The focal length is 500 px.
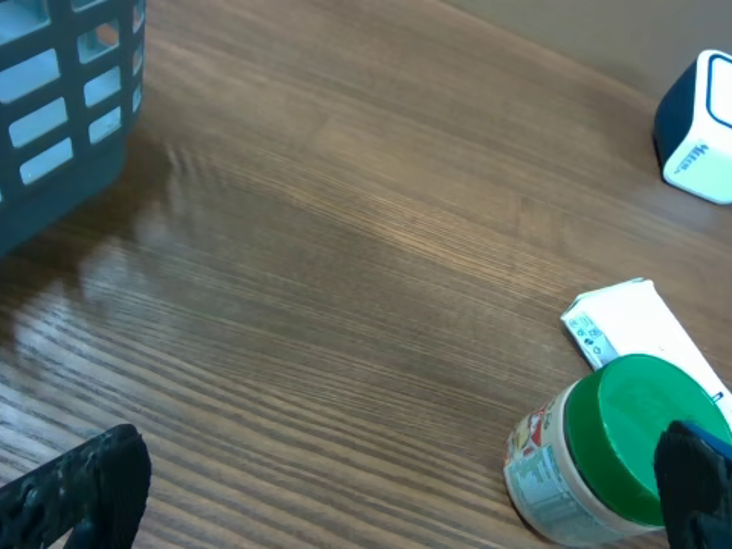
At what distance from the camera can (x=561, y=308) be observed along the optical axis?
1.067ft

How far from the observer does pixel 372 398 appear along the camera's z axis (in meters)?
0.255

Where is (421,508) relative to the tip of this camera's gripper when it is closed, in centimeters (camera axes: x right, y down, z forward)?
(1.9, 7.5, 13.4)

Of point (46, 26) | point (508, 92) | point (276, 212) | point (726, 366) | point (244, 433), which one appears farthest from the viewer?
point (508, 92)

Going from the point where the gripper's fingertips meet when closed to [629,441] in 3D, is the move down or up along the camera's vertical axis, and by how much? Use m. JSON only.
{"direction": "down", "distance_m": 0.029}

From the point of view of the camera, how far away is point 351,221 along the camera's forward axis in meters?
0.321

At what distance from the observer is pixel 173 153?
31.6 centimetres

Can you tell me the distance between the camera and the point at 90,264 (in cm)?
25.9

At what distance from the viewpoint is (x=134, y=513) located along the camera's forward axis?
93mm

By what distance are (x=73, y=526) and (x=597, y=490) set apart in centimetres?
17.7

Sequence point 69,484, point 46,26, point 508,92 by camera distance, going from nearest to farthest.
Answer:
point 69,484 < point 46,26 < point 508,92

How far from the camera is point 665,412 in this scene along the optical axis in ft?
0.621

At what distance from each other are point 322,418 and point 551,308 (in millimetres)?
172

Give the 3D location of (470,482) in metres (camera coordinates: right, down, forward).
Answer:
(0.052, 0.103, 0.241)

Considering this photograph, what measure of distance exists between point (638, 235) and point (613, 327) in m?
0.145

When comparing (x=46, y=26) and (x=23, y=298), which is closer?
(x=46, y=26)

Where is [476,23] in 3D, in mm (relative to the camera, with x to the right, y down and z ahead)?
(123, -279, 540)

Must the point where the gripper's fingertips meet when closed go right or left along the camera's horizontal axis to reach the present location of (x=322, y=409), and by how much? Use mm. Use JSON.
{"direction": "left", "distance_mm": 28}

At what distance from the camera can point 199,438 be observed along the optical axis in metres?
0.224

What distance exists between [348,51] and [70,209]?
0.270 metres

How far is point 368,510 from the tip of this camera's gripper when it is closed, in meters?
0.147

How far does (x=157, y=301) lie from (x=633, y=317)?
0.274 m

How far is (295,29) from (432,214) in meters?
0.221

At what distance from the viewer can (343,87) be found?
15.92 inches

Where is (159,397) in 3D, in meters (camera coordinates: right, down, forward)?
(-0.092, 0.055, 0.230)

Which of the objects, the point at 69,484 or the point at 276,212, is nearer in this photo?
the point at 69,484

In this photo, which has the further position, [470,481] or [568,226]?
[568,226]
